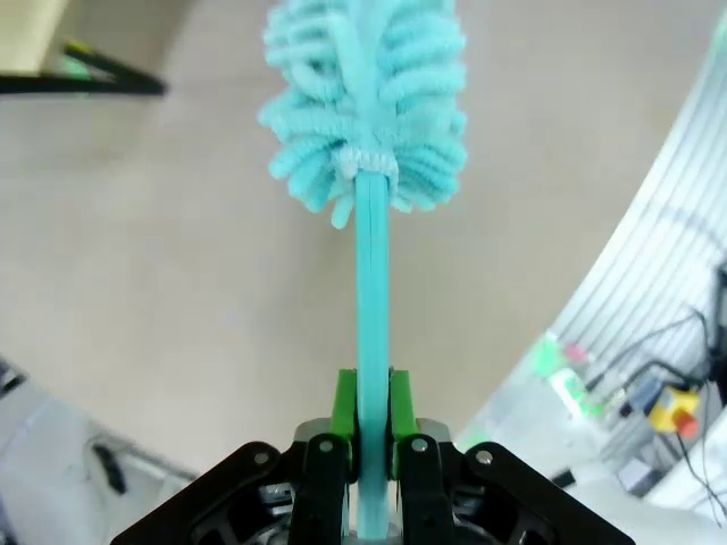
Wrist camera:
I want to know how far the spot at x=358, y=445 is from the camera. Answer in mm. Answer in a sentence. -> The distance between the lens and the spot at x=358, y=445 is 118 mm.
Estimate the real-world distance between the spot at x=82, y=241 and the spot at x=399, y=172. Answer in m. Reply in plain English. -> Straight-line distance, the spot at x=82, y=241 to the spot at x=399, y=172: 0.345 m.
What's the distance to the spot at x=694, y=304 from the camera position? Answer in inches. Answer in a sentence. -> The spot at x=694, y=304 is at a depth of 20.9 in.
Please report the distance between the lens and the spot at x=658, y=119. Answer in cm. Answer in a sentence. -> The camera sees the spot at x=658, y=119 at a depth of 29.6 cm.
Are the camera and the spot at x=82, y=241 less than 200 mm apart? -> Nope
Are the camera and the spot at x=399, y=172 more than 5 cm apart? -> Yep
